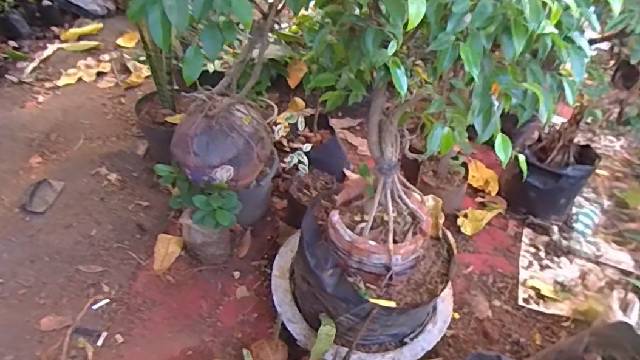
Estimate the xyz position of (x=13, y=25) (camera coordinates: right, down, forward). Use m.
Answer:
(-1.270, -0.637, 1.758)

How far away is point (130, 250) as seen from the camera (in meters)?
1.05

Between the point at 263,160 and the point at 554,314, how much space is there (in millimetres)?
721

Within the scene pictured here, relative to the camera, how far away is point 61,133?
133.9 centimetres

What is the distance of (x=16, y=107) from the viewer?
136.3cm

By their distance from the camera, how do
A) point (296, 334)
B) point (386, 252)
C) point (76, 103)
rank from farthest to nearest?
1. point (76, 103)
2. point (296, 334)
3. point (386, 252)

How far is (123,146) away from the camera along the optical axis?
129.5 centimetres

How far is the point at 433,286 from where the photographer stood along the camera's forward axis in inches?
29.50

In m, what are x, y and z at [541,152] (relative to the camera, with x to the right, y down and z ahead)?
(0.568, -0.069, 1.087)

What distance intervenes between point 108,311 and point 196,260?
0.21 metres

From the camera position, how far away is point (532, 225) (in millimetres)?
1116

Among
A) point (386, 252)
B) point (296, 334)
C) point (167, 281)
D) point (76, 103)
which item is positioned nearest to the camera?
point (386, 252)

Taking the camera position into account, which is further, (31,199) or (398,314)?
(31,199)

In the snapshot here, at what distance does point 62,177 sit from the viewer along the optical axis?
124.7 cm

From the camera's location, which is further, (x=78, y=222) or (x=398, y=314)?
(x=78, y=222)

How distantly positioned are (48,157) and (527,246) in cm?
134.3

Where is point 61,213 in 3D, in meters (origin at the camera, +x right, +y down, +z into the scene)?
(-0.669, 0.087, 1.098)

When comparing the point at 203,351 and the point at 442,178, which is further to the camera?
the point at 442,178

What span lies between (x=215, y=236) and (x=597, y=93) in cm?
91.8

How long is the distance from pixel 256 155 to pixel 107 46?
1.17 metres

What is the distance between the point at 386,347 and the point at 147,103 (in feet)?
2.94

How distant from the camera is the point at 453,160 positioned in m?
1.05

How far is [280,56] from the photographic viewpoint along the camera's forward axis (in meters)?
1.02
